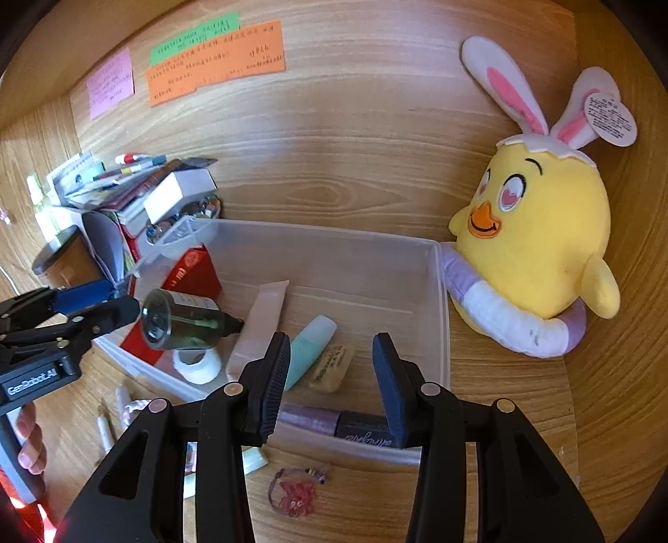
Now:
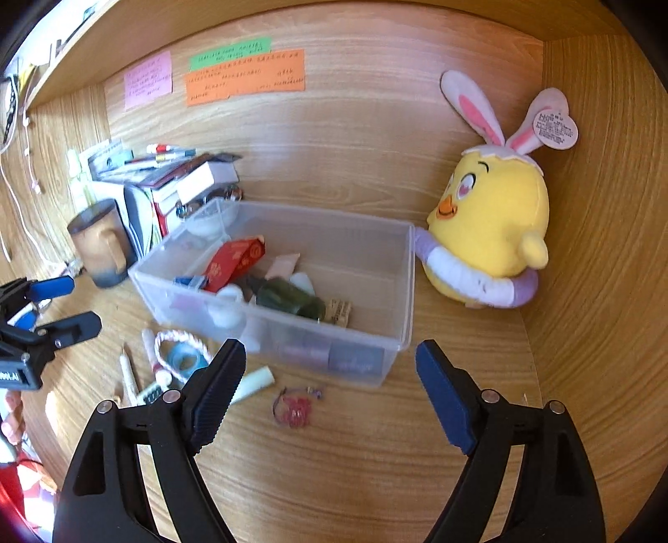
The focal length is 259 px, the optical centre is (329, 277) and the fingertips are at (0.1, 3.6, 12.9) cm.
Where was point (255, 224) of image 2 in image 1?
[236, 244]
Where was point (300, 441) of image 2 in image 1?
[303, 529]
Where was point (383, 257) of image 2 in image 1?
[400, 283]
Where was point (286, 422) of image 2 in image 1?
[285, 511]
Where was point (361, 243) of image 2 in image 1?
[370, 267]
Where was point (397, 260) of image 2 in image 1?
[417, 285]
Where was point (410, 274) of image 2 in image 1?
[442, 316]
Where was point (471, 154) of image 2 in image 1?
[512, 146]
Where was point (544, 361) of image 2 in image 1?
[585, 403]
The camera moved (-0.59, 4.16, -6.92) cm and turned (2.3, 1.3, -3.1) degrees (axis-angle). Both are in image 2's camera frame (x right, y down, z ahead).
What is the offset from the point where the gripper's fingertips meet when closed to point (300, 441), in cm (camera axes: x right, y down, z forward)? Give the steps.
In image 1: (303, 529)
Lens distortion: too large to triangulate
Depth by eye ~ 16.8 cm
Right of the camera ~ -2.2 cm
Down from the camera ~ 12.5 cm
From the fingertips = (right, down, depth) - fingertips = (-2.2, 12.5, 16.8) - (0.1, 3.6, 12.9) = (-2.3, 8.9, 3.9) cm
Would the fingertips close on that exact spot? no
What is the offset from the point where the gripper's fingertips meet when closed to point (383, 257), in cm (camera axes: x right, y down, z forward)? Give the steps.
In image 1: (400, 283)
Lens distortion: small
With the camera's turn undone = (400, 283) rotated by (-2.3, -1.3, 3.1) degrees = (393, 297)
Shift in y = 297 - 257 = 40 px
Pixels from centre = 297 - 277 = 20 px
Depth = (focal length * move down - pixels from centre * move ahead) / shift = (259 * 4.16 - 20 * (-6.92)) / 40 = (1077.44 - (-138.4)) / 40 = 1215.84 / 40 = 30.4 cm
Right of the camera ~ 6.6 cm
Down from the camera ~ -2.3 cm
From the fingertips = (right, down, depth) - fingertips = (6.6, -2.3, 30.4) - (0.1, 3.6, 12.9) = (6.5, -5.9, 17.5) cm
Would the fingertips close on that exact spot? no
